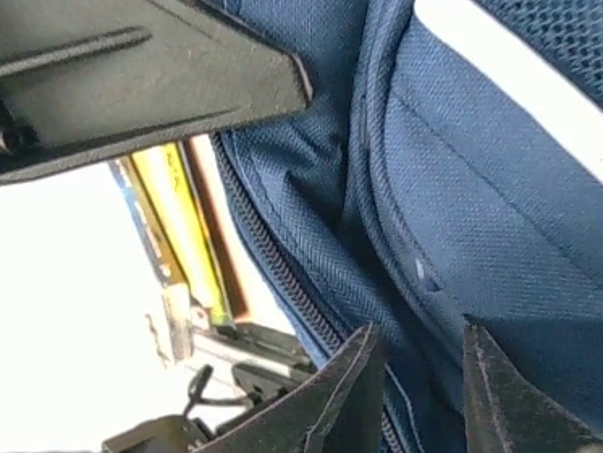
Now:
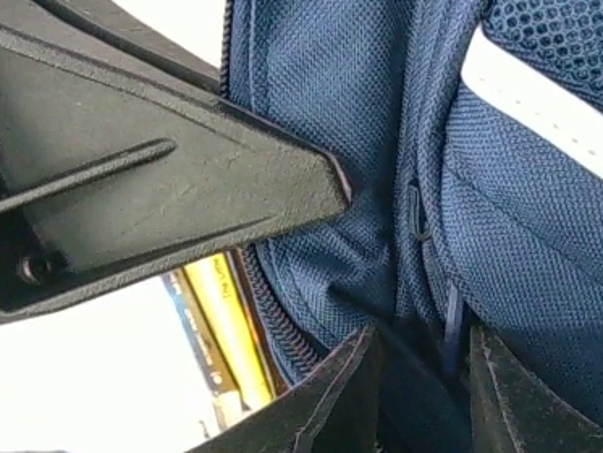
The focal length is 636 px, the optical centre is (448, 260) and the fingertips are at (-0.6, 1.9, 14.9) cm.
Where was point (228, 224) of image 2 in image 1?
[197, 112]
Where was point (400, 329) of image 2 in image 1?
[344, 231]
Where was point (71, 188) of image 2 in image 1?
[47, 66]
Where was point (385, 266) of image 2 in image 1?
[337, 167]
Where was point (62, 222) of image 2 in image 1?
[33, 98]
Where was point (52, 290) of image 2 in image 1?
[26, 161]
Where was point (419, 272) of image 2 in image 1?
[366, 182]
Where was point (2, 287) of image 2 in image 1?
out of view
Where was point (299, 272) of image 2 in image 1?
[259, 163]
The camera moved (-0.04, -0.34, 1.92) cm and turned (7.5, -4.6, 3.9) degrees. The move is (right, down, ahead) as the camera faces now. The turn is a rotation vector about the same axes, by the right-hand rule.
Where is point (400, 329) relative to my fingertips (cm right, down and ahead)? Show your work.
Match in image 1: (344, 231)
Lens distortion: small
With the camera's turn undone = (344, 231) rotated by (-7.5, 4.6, -3.9) degrees = (397, 320)
Shift in y = 320 - 329 = -9 px, too small to triangulate
Depth: about 14.4 cm
Right of the camera = (x - centre x) * depth / focal length = (400 - 448) * 14.4 / 636 = -1.1 cm
Down from the camera = (y - centre y) * depth / focal length = (329 - 260) * 14.4 / 636 = 1.6 cm
From the fingertips = (right, down, depth) - fingertips = (-1.1, 1.6, 14.4) - (-0.6, 1.9, 14.9) = (-0.5, -0.3, -0.5) cm
Would the fingertips close on that exact spot? yes
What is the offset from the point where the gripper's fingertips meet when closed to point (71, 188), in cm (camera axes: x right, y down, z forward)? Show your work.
Match in image 1: (47, 66)
Lens distortion: small
With the camera's turn undone = (47, 66) rotated by (-7.5, 4.6, -3.9) degrees = (116, 184)
Shift in x = 116 - 71 = 45 px
Pixels from centre = 116 - 448 = -332 px
Depth = (focal length * move right - pixels from centre * move ahead) / shift = (636 * (-0.04) - (-332) * 1.92) / 45 = (-25.44 - (-637.44)) / 45 = 612 / 45 = 13.6 cm
Right of the camera = (x - centre x) * depth / focal length = (71 - 448) * 13.6 / 636 = -8.1 cm
Down from the camera = (y - centre y) * depth / focal length = (188 - 260) * 13.6 / 636 = -1.5 cm
From the fingertips = (right, down, depth) - fingertips = (-8.1, -1.5, 13.6) - (-0.6, 1.9, 14.9) = (-7.5, -3.4, -1.3) cm
Would the fingertips close on that exact spot? no
